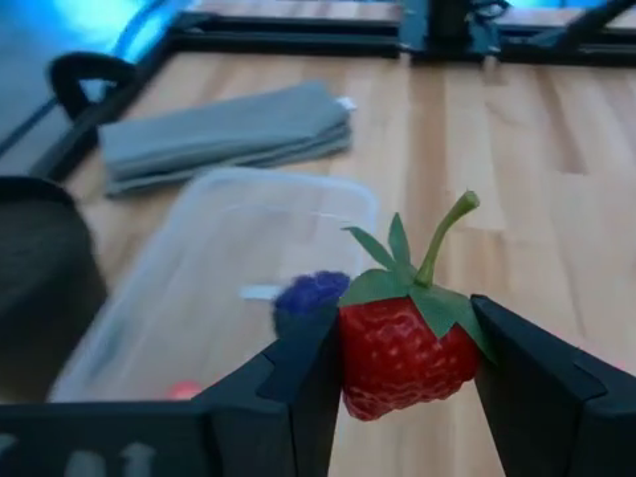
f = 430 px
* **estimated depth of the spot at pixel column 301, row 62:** 562 millimetres
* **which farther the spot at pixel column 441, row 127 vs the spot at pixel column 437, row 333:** the spot at pixel column 441, row 127
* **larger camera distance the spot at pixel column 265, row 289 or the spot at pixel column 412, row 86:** the spot at pixel column 412, row 86
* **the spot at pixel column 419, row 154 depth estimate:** 416 millimetres
